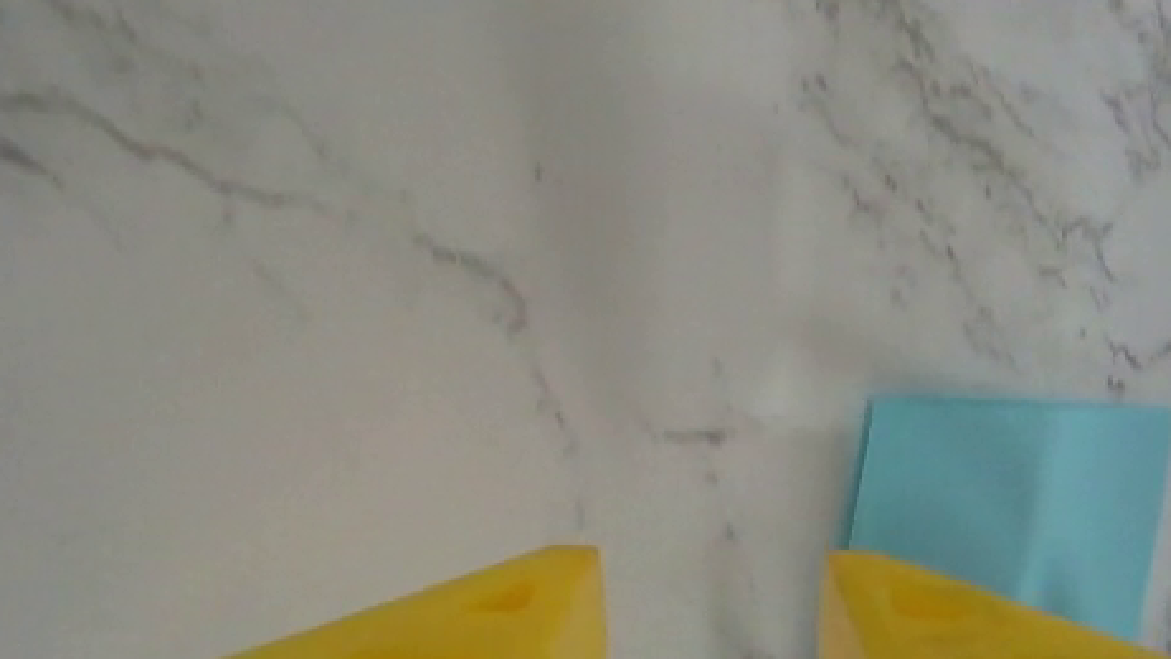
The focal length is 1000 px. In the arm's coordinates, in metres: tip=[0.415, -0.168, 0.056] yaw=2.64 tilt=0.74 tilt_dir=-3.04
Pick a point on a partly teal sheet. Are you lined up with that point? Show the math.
Partly teal sheet: at (1030, 500)
Going straight down, the gripper lands at: (515, 484)
Offset right in the picture ≈ 0.106 m
Offset up in the picture ≈ -0.022 m
Picture right, in the arm's axes = (cos(yaw), sin(yaw)) = (cos(2.64), sin(2.64)) = (-0.877, 0.481)
Picture up, in the arm's axes = (-sin(yaw), cos(yaw)) = (-0.481, -0.877)
Move = offset right × picture right + offset up × picture up = 0.106 × (-0.877, 0.481) + (-0.022) × (-0.481, -0.877) = (-0.082, 0.070) m
Goal = tip + move = (0.415, -0.168) + (-0.082, 0.070) = (0.333, -0.098) m
Length of the move = √((-0.082)² + 0.070²) = 0.108 m
Lined up (within 0.02 m)? 0.108 ≥ 0.02, so no
